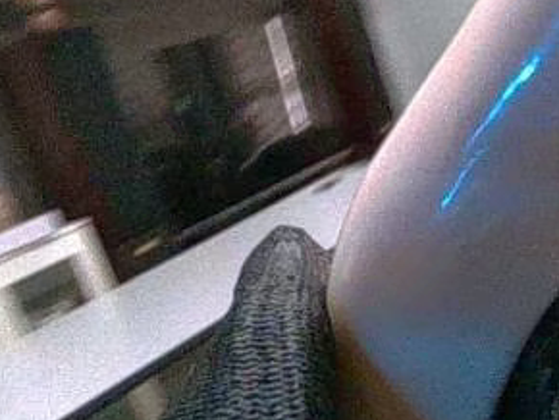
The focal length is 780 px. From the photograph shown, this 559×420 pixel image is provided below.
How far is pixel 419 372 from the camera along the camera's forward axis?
0.239 ft

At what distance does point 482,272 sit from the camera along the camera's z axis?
0.07 metres

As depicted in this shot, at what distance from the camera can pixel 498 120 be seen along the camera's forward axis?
66mm

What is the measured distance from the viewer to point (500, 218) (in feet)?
0.22

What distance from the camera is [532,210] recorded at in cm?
6.8

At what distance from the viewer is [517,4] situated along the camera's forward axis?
0.218 feet

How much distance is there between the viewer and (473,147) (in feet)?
0.22

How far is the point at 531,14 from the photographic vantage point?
2.55 inches
